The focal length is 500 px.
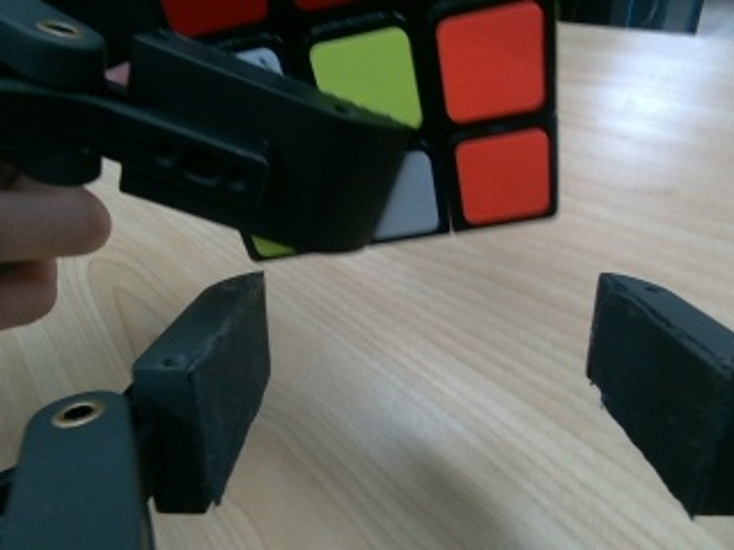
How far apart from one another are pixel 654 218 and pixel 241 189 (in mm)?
224

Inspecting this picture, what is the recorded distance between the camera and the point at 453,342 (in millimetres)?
189

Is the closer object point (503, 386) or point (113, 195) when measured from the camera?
point (503, 386)

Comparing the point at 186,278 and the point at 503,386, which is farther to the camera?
the point at 186,278

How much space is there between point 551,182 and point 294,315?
6.33 inches

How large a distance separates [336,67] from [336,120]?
1.3 cm

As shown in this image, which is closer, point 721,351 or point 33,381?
point 721,351

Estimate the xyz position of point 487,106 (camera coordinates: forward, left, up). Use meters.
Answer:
(0.064, -0.016, 0.022)

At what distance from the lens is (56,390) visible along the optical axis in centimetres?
20.5

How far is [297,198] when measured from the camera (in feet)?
0.201

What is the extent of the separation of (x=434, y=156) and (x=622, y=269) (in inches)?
6.60

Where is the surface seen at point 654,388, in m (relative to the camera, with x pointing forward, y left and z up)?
(0.092, -0.055, -0.022)

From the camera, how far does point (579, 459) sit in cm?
14.5

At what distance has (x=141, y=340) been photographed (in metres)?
0.220

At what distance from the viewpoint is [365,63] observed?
6.3cm

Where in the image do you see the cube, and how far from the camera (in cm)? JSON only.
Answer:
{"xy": [455, 118], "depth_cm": 6.5}

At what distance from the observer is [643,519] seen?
12.9 centimetres

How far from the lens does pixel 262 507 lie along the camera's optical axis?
0.495 feet
